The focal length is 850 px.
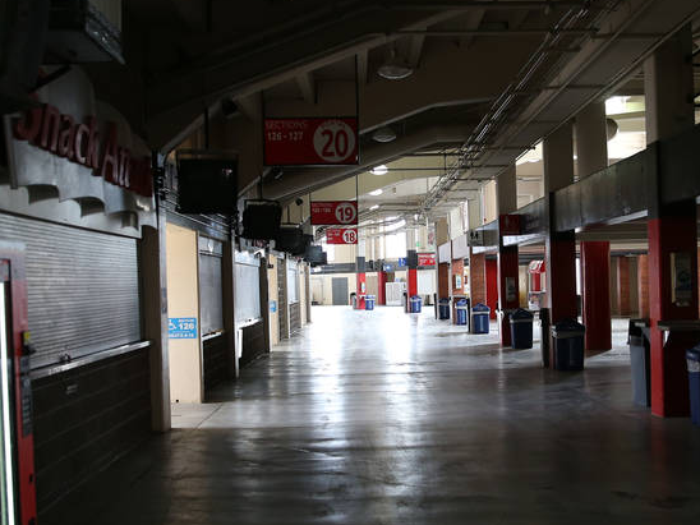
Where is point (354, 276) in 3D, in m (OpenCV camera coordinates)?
(0.41, 1.10, 64.31)

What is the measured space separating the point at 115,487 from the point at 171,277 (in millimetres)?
5448

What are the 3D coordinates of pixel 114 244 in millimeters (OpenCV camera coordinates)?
(-2364, -171, 8817)

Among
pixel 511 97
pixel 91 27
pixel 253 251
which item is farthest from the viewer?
pixel 253 251

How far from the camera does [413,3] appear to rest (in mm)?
8970

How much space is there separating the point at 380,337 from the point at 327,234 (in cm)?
779

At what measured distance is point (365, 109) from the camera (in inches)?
544

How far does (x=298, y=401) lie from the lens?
1238cm

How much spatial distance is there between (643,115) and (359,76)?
9.87 meters

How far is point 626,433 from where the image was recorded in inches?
350

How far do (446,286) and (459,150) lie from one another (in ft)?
78.4

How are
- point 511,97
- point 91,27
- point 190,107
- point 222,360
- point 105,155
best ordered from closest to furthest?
1. point 91,27
2. point 105,155
3. point 190,107
4. point 511,97
5. point 222,360

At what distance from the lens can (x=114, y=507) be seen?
6538 mm

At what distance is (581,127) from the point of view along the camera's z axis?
15345 millimetres

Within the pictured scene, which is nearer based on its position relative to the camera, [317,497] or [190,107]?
[317,497]

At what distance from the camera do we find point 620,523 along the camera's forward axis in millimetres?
5561

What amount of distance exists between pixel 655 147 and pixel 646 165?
333 millimetres

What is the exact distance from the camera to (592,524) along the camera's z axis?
5555 mm

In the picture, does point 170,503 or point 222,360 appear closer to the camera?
point 170,503

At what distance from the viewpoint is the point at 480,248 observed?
80.0 ft

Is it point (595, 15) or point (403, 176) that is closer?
point (595, 15)

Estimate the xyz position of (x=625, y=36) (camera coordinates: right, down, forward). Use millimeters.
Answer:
(3036, -2482, 9328)

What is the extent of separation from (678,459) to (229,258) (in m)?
9.50
